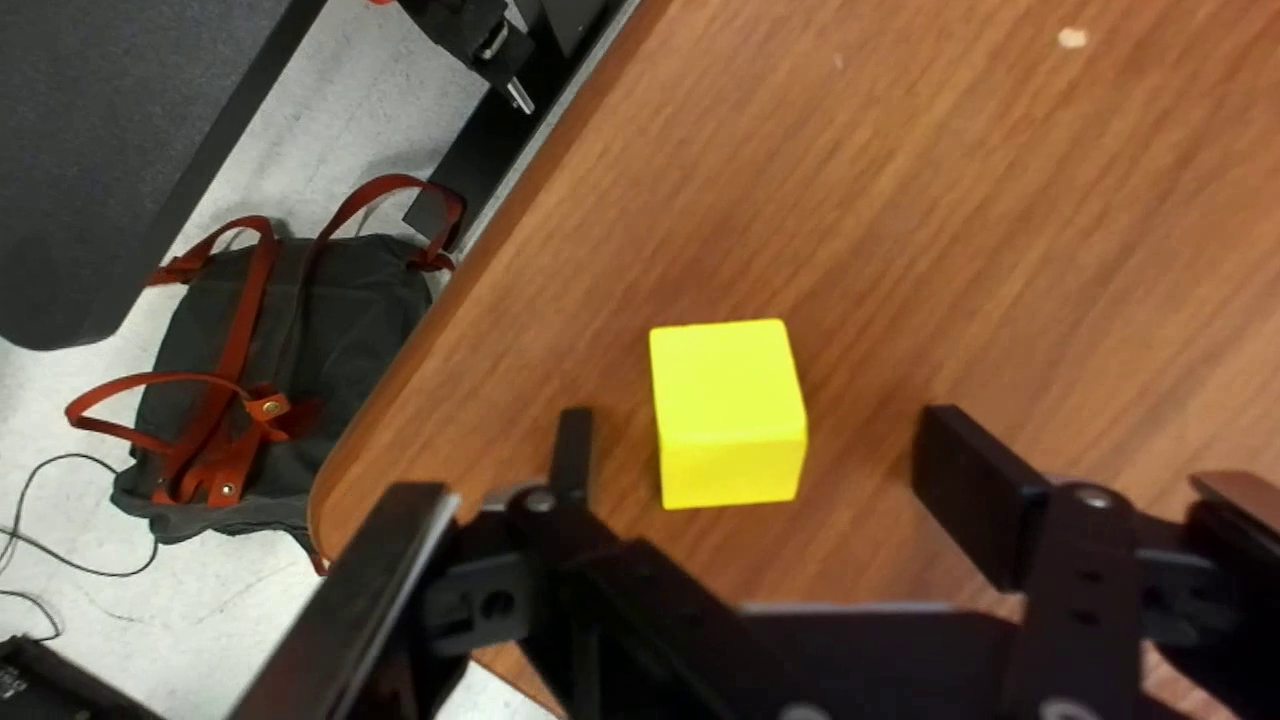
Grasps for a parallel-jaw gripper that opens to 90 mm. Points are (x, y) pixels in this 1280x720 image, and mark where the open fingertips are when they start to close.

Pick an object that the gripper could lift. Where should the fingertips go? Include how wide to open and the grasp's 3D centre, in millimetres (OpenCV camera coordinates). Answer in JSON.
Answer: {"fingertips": [[605, 418], [845, 411]], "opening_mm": 52, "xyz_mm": [19, 12, 160]}

